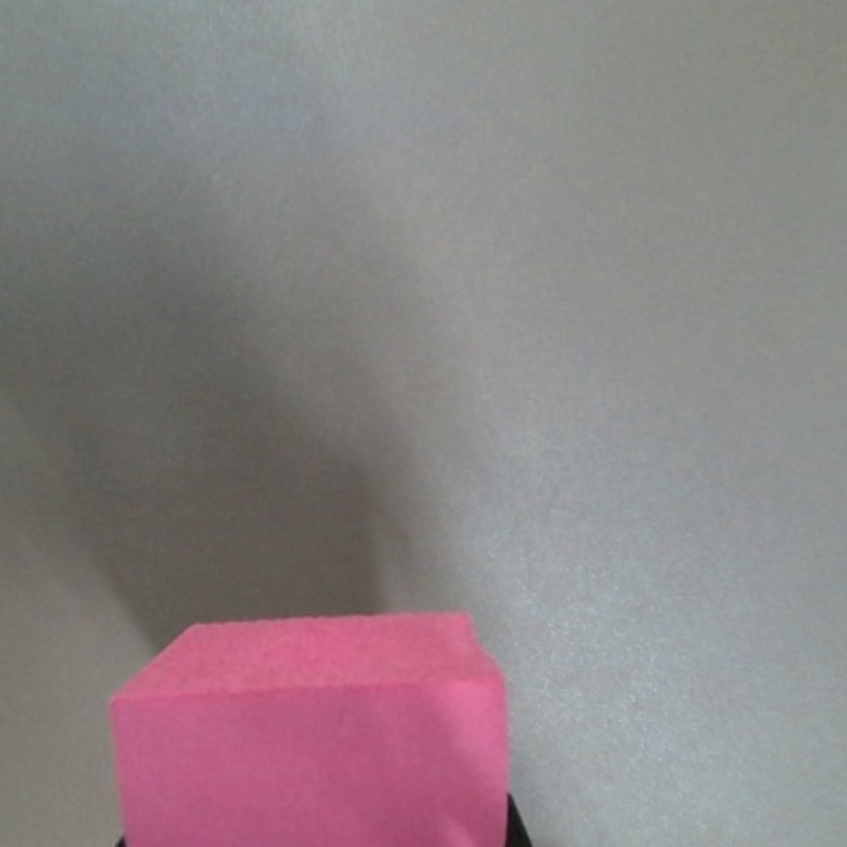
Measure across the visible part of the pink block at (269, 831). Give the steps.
Physical size ~ 5.6 cm
Edges: (126, 837), (504, 822)
Size in pixels = sqrt((504 - 126)**2 + (837 - 822)**2) = 378 px
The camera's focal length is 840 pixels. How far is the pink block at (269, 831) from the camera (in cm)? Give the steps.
Depth = focal length * physical size / size in pixels = 840 * 5.6 / 378 = 12.4 cm
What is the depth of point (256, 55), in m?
0.226
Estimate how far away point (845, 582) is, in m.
0.240
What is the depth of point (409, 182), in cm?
22.9
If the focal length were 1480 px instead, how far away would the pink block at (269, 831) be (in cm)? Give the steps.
Depth = focal length * physical size / size in pixels = 1480 * 5.6 / 378 = 21.9 cm
